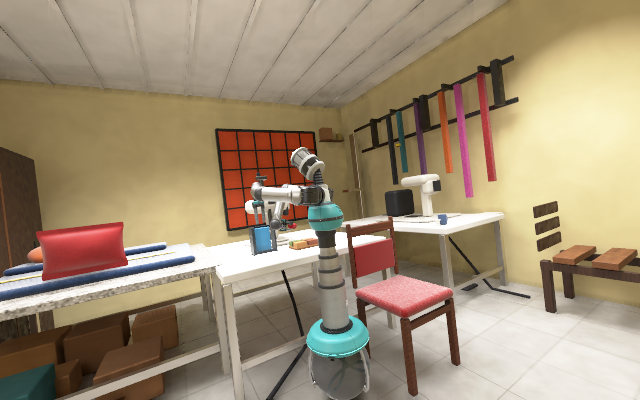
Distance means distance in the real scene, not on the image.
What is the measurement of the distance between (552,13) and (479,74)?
2.245 feet

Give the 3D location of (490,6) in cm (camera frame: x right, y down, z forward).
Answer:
(174.4, -198.0, 262.6)

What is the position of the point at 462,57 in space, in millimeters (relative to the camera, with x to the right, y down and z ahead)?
(1671, -1671, 3009)

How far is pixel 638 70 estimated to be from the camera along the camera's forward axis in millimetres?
1918

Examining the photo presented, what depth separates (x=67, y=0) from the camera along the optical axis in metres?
1.989

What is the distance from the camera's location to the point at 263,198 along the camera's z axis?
140.8cm

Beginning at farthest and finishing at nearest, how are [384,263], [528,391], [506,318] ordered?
1. [506,318]
2. [384,263]
3. [528,391]

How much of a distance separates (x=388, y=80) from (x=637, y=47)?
101.40 inches

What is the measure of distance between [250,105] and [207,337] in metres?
3.422

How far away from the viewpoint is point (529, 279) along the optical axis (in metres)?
2.660

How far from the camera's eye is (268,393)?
5.165ft

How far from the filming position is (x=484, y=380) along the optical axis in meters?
1.480

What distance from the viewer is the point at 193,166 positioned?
3.802m

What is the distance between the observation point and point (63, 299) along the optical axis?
54.23 inches

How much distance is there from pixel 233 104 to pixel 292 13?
6.829ft

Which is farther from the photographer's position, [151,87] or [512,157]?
[151,87]

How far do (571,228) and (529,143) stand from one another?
0.871m

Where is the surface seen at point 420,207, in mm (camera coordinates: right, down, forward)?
(1465, 109, 3742)

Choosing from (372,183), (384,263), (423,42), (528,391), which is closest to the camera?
(528,391)

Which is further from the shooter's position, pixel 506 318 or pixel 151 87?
pixel 151 87

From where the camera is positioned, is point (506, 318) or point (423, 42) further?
point (423, 42)

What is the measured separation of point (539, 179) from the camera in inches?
98.46

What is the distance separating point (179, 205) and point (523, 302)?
4184mm
